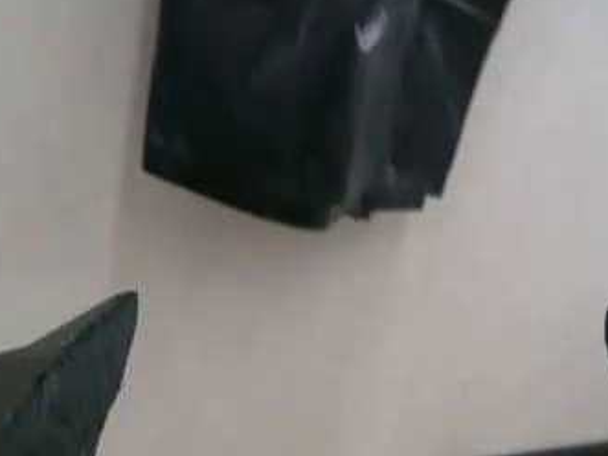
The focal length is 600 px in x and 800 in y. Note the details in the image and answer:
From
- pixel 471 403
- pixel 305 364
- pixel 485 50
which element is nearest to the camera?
pixel 485 50

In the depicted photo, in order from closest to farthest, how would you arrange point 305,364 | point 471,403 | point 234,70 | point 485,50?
point 234,70 < point 485,50 < point 305,364 < point 471,403

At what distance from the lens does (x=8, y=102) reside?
0.403 meters

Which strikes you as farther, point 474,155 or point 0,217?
point 474,155

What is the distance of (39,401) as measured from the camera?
3.46 inches

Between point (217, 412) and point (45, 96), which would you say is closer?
point (45, 96)

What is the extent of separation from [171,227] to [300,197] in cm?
13.8

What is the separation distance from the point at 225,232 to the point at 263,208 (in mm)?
118

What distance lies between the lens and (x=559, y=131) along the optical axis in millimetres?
633

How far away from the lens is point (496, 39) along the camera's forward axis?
0.550 meters

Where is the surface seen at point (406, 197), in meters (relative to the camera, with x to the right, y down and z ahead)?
(0.090, -0.019, 0.518)

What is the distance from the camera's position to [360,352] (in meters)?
0.646

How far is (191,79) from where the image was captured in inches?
14.70

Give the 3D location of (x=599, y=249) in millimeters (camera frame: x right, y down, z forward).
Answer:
(382, 21, 754)

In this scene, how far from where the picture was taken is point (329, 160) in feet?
1.295

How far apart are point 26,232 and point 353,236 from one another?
284mm

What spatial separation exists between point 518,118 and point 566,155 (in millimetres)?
92

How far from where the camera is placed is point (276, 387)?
2.018ft

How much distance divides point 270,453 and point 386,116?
34.3 centimetres

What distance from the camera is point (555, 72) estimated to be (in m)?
0.598

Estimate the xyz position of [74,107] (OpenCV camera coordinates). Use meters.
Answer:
(-0.157, -0.061, 0.422)

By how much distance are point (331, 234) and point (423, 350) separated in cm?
20.1

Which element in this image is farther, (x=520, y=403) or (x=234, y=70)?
(x=520, y=403)
